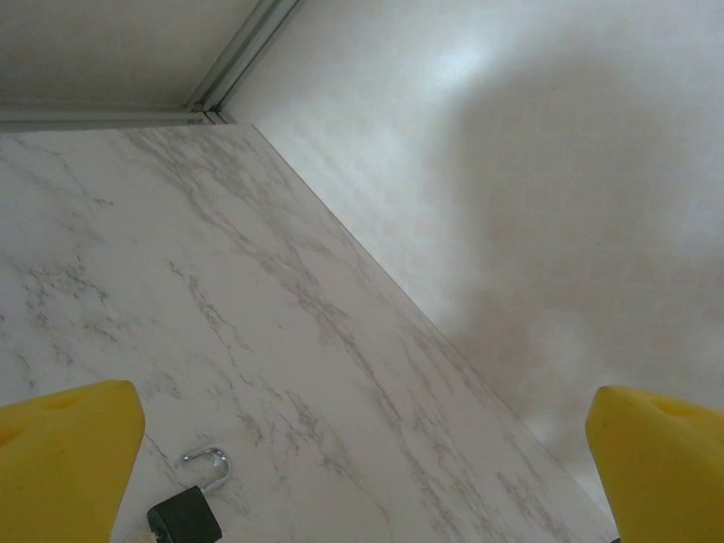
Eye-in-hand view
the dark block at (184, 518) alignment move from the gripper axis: Left by 96 mm and down by 157 mm
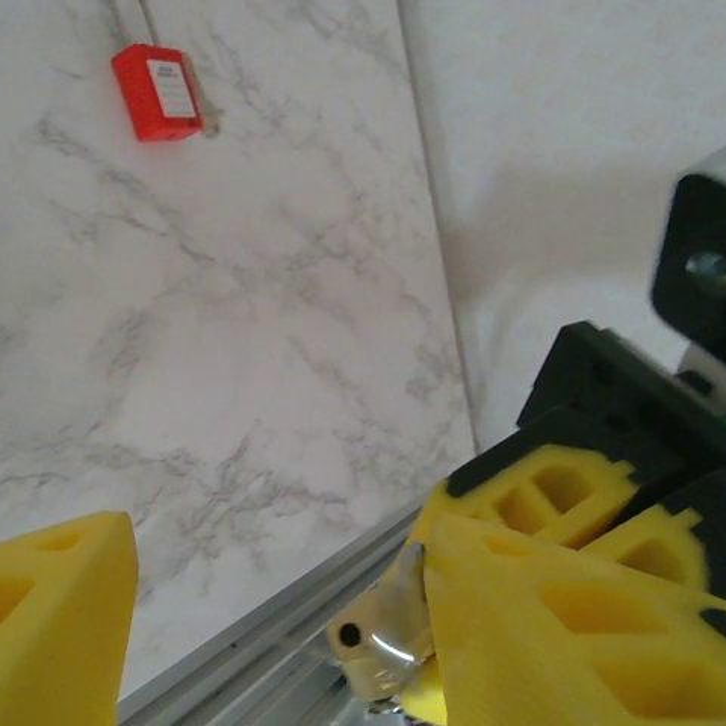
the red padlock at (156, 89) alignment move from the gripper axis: Left by 70 mm and up by 44 mm
